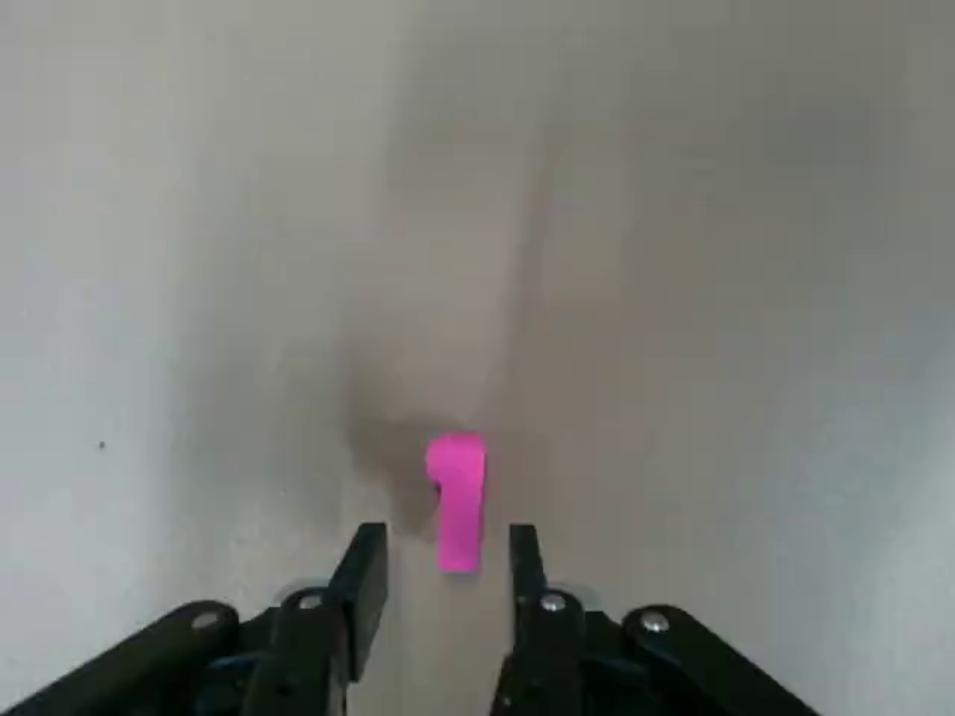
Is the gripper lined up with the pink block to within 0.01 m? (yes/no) no
